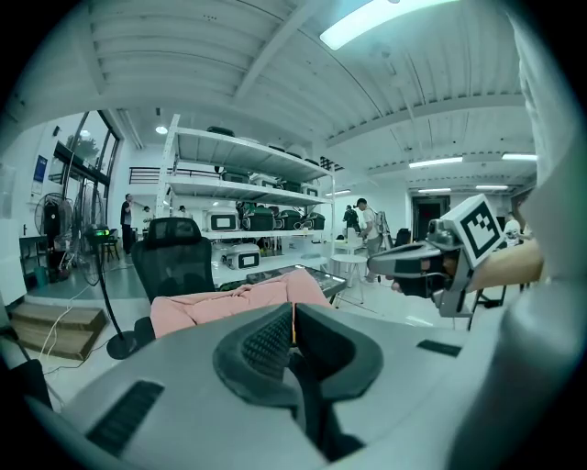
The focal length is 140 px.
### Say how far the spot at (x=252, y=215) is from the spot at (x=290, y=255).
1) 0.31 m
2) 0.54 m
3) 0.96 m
3

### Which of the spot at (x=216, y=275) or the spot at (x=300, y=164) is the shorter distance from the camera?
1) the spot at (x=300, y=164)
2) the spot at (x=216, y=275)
2

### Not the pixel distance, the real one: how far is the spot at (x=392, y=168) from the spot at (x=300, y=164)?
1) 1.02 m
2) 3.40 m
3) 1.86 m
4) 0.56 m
2

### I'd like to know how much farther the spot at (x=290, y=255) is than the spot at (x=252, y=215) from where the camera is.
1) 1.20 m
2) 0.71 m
2

